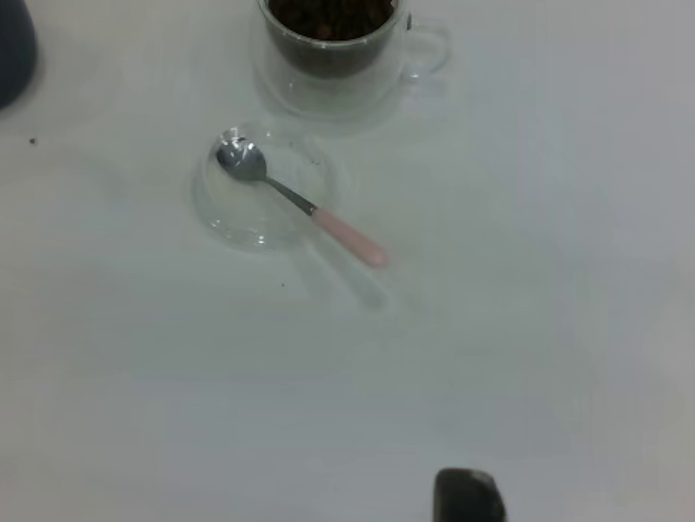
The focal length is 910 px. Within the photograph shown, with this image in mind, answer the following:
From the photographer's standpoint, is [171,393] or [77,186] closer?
[171,393]

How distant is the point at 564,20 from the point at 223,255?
0.966 ft

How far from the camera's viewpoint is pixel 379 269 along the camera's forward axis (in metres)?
0.537

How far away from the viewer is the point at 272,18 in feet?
1.763

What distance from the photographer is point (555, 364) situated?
1.692 ft

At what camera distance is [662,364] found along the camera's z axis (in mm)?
521

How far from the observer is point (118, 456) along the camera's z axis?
18.48 inches

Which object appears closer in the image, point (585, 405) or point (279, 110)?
point (585, 405)

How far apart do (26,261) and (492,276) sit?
0.269 m

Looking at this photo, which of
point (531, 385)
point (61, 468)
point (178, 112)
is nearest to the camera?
point (61, 468)

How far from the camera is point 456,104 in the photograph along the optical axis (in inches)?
23.64

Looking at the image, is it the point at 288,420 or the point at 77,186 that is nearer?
the point at 288,420

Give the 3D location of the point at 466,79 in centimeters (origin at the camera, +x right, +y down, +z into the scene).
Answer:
(7.8, -12.0, 61.2)

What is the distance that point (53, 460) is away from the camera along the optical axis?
46.6cm

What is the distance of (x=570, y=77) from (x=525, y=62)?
31 mm

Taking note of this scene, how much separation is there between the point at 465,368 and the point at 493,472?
0.059 meters

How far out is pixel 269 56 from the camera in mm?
598

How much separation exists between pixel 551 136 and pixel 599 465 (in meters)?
0.214

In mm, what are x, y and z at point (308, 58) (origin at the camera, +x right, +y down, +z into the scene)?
(-23, -121, 549)

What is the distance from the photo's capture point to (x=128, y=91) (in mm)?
584

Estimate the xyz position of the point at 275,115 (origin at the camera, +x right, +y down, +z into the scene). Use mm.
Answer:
(-46, -93, 585)

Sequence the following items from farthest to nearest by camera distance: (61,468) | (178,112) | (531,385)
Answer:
(178,112) → (531,385) → (61,468)

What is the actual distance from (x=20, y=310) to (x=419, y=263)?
22.9 cm
